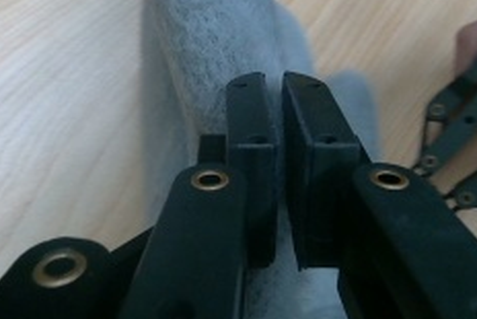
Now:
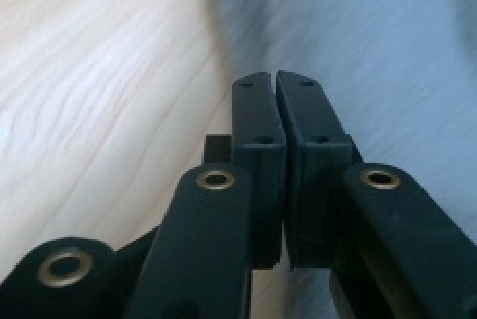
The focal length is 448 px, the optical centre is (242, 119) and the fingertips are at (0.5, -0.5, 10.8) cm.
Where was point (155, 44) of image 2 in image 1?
[82, 99]
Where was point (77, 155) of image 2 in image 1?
[13, 204]
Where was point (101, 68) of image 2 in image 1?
[32, 125]
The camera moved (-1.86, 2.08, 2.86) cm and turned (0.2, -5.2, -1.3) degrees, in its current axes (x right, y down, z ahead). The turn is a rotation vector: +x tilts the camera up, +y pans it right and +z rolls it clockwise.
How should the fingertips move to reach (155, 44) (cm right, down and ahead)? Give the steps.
In image 1: (82, 99)
Lens distortion: small
Without the rotation = (82, 99) rotated by (-0.2, 5.2, 1.3) degrees = (127, 98)
Parallax in y = 98 − 44 = 54 px
Pixels from centre = 98 − 119 = -21 px
Depth = (focal length × move down − pixels from centre × move ahead) / parallax = (448 × 2.08 − (-21) × 2.86) / 54 = (931.84 − (-60.06)) / 54 = 991.9 / 54 = 18.4 cm
Right of the camera = (x − centre x) × depth / focal length = (155 − 242) × 18.4 / 448 = -3.6 cm
Down from the camera = (y − centre y) × depth / focal length = (44 − 119) × 18.4 / 448 = -3.1 cm
From the fingertips = (right, down, depth) − fingertips = (-3.6, -3.1, 18.4) − (0.5, -0.5, 10.8) = (-4.1, -2.6, 7.6) cm
If I closed now, would that point be between the fingertips? no
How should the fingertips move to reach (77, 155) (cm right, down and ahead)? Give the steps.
In image 1: (13, 204)
Lens distortion: small
Without the rotation = (13, 204) rotated by (-0.2, 5.2, 1.3) degrees = (60, 198)
Parallax in y = 198 − 155 = 43 px
Pixels from centre = 198 − 119 = 79 px
Depth = (focal length × move down − pixels from centre × move ahead) / parallax = (448 × 2.08 − 79 × 2.86) / 43 = (931.84 − 225.94) / 43 = 705.9 / 43 = 16.4 cm
Right of the camera = (x − centre x) × depth / focal length = (77 − 242) × 16.4 / 448 = -6.0 cm
Down from the camera = (y − centre y) × depth / focal length = (155 − 119) × 16.4 / 448 = 1.3 cm
From the fingertips = (right, down, depth) − fingertips = (-6.0, 1.3, 16.4) − (0.5, -0.5, 10.8) = (-6.5, 1.8, 5.6) cm
If I closed now, would that point be between the fingertips? no
